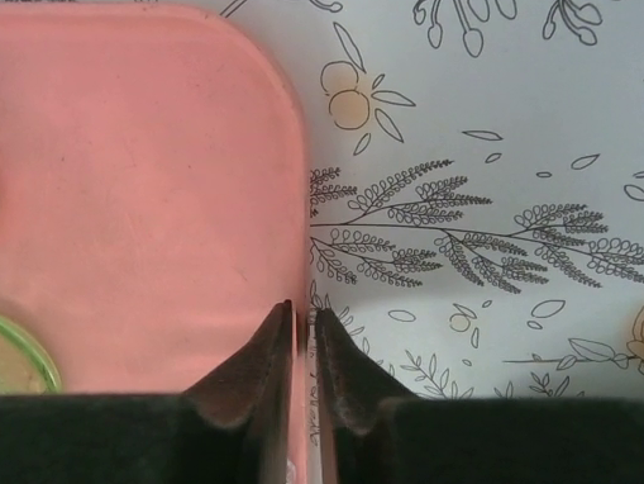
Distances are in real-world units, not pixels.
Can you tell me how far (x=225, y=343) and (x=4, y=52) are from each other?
0.111m

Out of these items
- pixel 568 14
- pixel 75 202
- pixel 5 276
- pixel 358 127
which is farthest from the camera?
pixel 5 276

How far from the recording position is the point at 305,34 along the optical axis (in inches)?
4.87

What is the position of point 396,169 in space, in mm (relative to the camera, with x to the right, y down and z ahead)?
(19, -19, 131)

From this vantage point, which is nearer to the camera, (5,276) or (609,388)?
(609,388)

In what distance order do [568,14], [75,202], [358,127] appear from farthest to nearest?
[75,202], [358,127], [568,14]

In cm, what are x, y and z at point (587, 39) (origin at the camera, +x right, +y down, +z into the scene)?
(5.7, -4.3, 10.9)

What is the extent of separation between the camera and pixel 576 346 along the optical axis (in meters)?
0.137

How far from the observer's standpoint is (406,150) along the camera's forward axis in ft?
0.421

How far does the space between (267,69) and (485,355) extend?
0.100 m

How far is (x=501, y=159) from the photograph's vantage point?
0.123m

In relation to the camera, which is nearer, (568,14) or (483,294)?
(568,14)

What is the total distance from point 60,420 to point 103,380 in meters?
0.175

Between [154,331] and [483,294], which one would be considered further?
[154,331]

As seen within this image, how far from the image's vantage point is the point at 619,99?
0.365ft

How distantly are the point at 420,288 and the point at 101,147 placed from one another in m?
0.103

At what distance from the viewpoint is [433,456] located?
0.135 ft

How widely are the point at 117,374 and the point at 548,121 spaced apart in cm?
16.8

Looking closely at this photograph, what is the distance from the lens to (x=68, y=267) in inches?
6.71

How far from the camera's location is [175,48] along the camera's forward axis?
132mm

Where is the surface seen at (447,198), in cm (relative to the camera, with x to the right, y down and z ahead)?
(3.3, -1.1, 13.0)

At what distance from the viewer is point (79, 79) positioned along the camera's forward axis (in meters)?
0.142

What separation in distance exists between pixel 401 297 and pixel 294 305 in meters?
0.034
